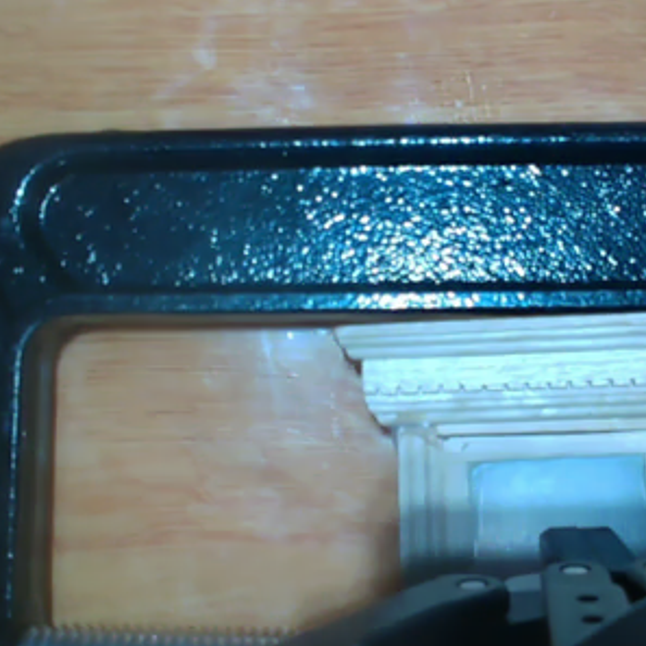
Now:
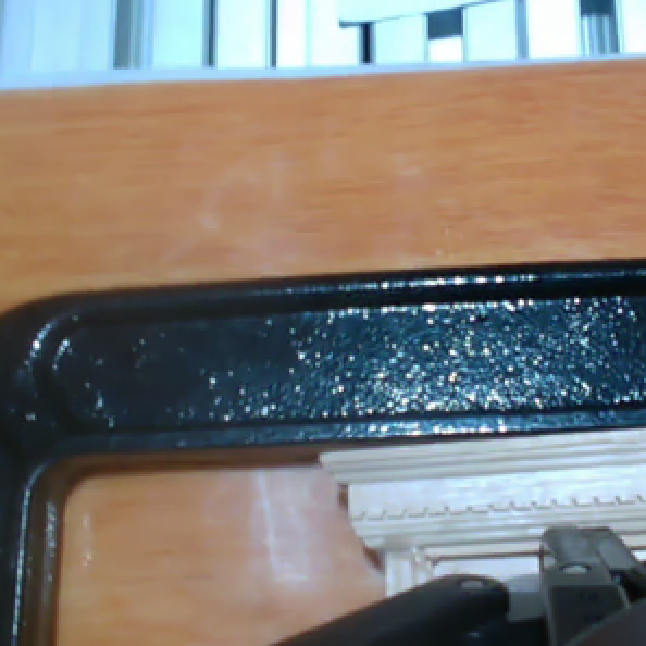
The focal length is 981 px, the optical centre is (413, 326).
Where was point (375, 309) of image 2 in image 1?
[390, 168]
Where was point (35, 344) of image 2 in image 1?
[19, 191]
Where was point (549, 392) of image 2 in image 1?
[573, 265]
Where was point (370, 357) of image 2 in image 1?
[384, 220]
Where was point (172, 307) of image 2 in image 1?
[168, 156]
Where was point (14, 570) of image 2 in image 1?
[8, 433]
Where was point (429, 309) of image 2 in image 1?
[449, 170]
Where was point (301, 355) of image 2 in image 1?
[309, 215]
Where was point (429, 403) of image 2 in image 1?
[446, 272]
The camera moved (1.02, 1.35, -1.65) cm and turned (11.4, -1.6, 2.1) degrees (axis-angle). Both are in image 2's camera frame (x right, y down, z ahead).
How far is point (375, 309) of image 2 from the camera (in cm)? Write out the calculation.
Same point in image 1: (390, 168)
Lens distortion: small
Without the rotation = (390, 168) rotated by (-11.4, 1.6, -2.1) degrees = (415, 365)
Disparity in y = 365 - 309 = 56 px
Pixels from centre = 365 - 326 = 39 px
Depth = (focal length * move down - pixels from centre * move ahead) / disparity = (981 * 1.35 - 39 * (-1.65)) / 56 = (1324.35 - (-64.35)) / 56 = 1388.7 / 56 = 24.8 cm
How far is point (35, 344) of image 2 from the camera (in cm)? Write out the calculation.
Same point in image 1: (19, 191)
Lens distortion: small
Without the rotation = (19, 191) rotated by (-11.4, 1.6, -2.1) degrees = (52, 401)
Disparity in y = 401 - 344 = 57 px
Pixels from centre = 401 - 326 = 75 px
Depth = (focal length * move down - pixels from centre * move ahead) / disparity = (981 * 1.35 - 75 * (-1.65)) / 57 = (1324.35 - (-123.75)) / 57 = 1448.1 / 57 = 25.4 cm
